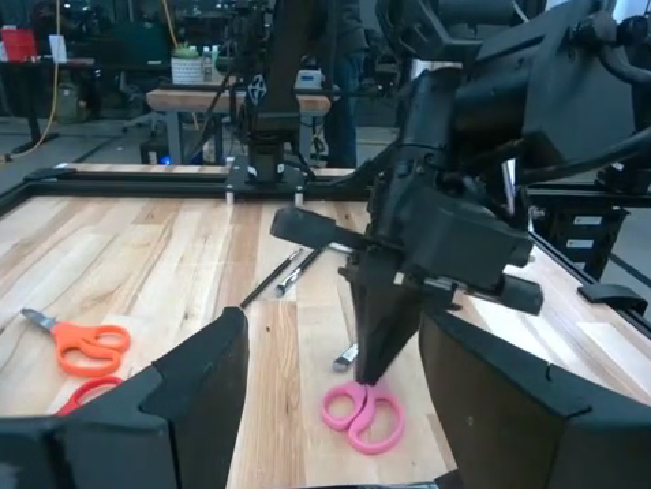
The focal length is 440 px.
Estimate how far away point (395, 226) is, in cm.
27.0
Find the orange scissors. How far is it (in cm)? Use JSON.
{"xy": [75, 336], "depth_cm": 36.9}
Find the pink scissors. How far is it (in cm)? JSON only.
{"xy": [363, 395], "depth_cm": 32.6}
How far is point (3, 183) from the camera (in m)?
3.073
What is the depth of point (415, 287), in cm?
27.8
